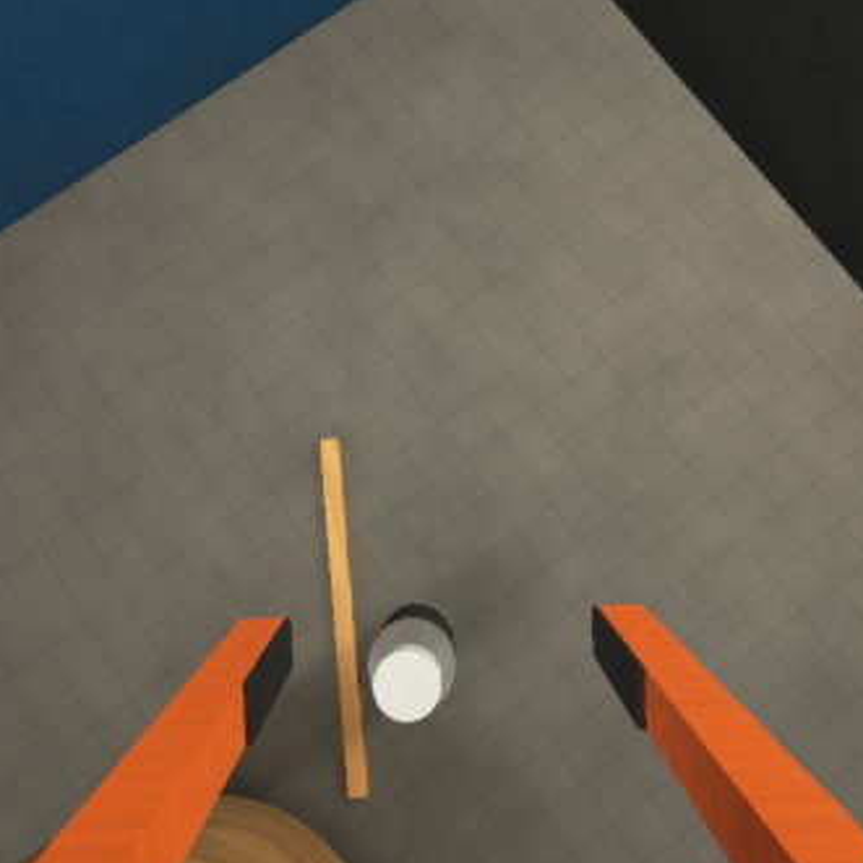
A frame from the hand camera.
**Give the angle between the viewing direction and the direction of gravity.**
7 deg

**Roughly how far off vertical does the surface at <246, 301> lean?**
90 deg

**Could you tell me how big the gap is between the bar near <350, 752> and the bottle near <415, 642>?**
16 millimetres

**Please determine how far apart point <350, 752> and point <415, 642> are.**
120 millimetres

